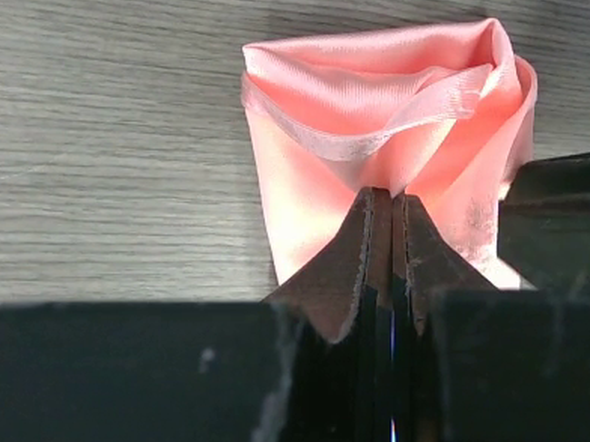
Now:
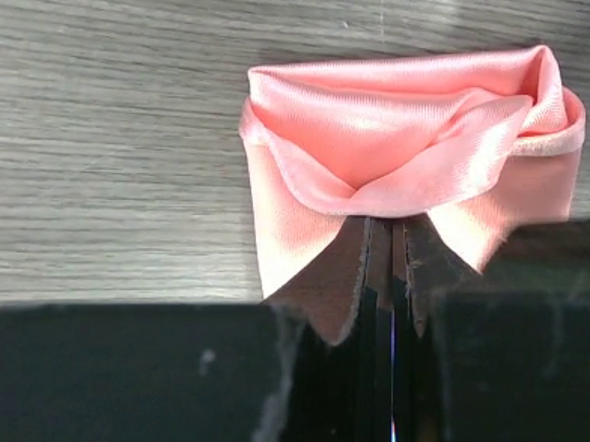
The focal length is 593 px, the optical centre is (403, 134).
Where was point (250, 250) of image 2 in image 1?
[255, 200]
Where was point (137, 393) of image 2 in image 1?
on the gripper
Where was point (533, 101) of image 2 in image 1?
[492, 68]
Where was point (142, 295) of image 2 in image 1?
[161, 241]
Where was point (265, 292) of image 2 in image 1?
[269, 241]
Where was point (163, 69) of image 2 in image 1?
[182, 33]
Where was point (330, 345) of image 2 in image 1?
on the gripper
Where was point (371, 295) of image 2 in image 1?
on the gripper
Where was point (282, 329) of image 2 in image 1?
on the gripper
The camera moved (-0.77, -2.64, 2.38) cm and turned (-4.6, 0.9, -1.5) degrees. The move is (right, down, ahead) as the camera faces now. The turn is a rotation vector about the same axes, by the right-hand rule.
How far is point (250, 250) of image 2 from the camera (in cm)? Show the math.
Same point in image 1: (255, 200)
Lens distortion: small
Without the rotation = (255, 200) rotated by (4.6, -0.9, 1.5) degrees = (245, 148)
Shift in y = 148 - 250 = -102 px
Pixels from centre = 148 - 134 = 14 px
Depth = (focal length × move down - pixels from centre × move ahead) / shift = (593 × (-2.64) - 14 × 2.38) / (-102) = (-1565.52 - 33.32) / (-102) = -1598.84 / (-102) = 15.7 cm
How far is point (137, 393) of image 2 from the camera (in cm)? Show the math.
Same point in image 1: it moves with the camera, so can't triangulate
Depth ≈ 3.1 cm
